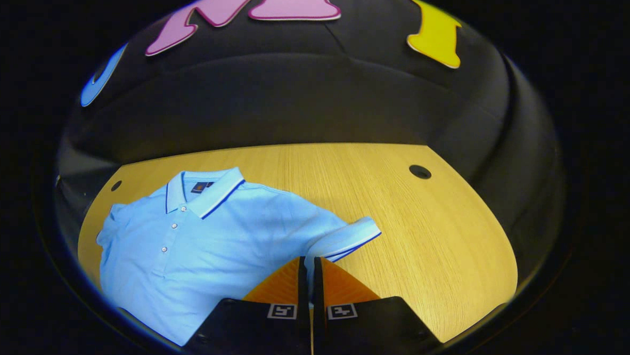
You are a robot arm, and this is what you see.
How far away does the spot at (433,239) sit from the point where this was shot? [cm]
~17.8 cm

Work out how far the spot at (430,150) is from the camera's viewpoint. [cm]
~41.0 cm

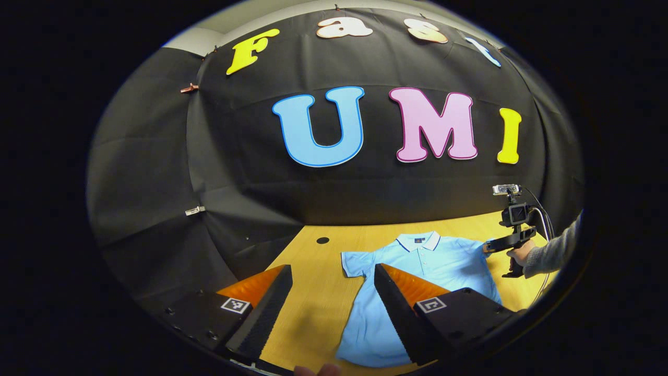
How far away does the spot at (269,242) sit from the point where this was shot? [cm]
~76.4 cm

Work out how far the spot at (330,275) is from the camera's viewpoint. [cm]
~45.5 cm

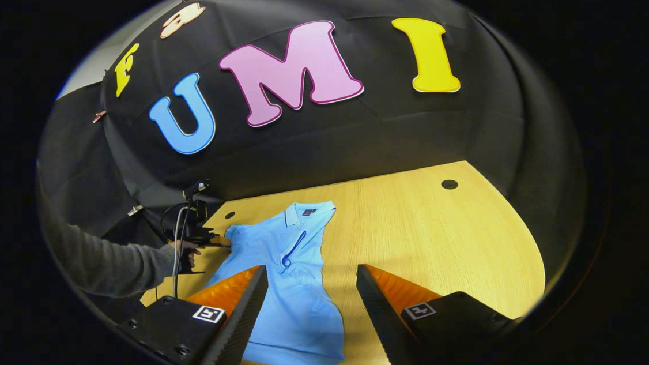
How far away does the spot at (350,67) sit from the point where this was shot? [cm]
~41.1 cm

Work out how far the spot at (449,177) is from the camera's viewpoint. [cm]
~48.8 cm

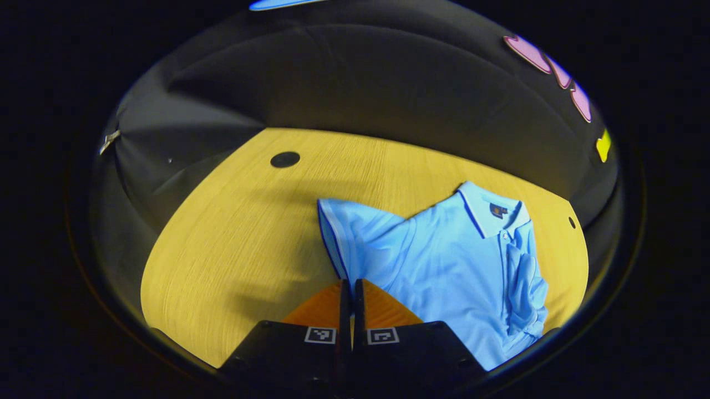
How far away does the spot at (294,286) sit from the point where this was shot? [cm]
~15.0 cm

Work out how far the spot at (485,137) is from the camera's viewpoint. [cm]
~25.0 cm

